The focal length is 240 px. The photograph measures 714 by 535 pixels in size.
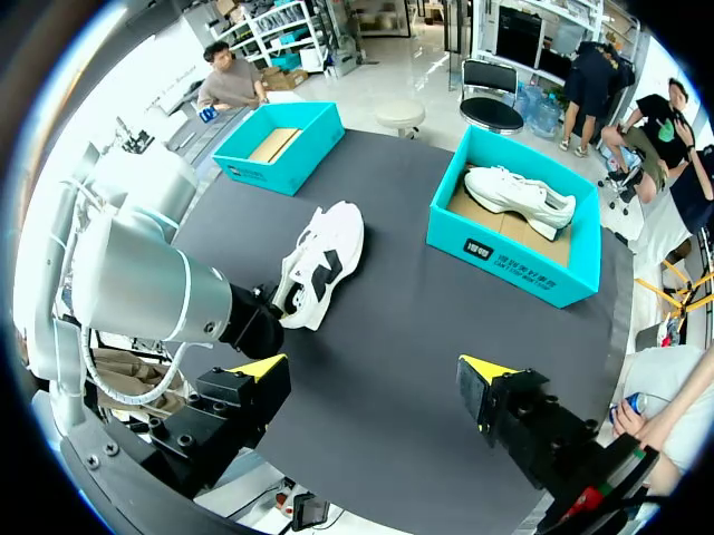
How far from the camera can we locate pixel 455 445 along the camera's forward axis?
0.367m

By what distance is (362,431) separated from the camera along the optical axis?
406mm

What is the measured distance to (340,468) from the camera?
379 mm

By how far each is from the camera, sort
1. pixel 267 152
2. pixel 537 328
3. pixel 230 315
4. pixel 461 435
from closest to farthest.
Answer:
pixel 230 315
pixel 461 435
pixel 537 328
pixel 267 152

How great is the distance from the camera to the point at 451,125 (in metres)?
1.693

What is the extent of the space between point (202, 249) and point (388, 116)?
4.084 feet

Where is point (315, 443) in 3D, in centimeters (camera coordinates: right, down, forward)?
(-13.1, 37.2, 40.7)

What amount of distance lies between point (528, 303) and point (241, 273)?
0.724 meters

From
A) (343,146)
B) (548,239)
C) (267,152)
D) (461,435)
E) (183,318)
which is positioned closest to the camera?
(183,318)

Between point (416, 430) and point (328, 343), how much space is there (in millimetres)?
263

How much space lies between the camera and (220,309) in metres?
0.226

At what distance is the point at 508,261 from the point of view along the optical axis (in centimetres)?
39.8

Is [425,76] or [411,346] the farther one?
[425,76]

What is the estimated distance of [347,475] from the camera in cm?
37.1

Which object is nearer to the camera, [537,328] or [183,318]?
[183,318]

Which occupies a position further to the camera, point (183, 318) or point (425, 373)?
point (425, 373)

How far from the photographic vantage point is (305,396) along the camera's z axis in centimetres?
44.7

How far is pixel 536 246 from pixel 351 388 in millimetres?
534

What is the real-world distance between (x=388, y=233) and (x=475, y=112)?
41.07 inches

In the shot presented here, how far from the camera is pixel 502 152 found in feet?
1.553

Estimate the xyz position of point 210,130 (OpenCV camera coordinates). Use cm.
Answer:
(-104.6, -91.4, 100.6)

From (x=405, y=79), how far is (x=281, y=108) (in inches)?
93.77

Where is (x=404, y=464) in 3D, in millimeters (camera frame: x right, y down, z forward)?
(62, 396, 368)
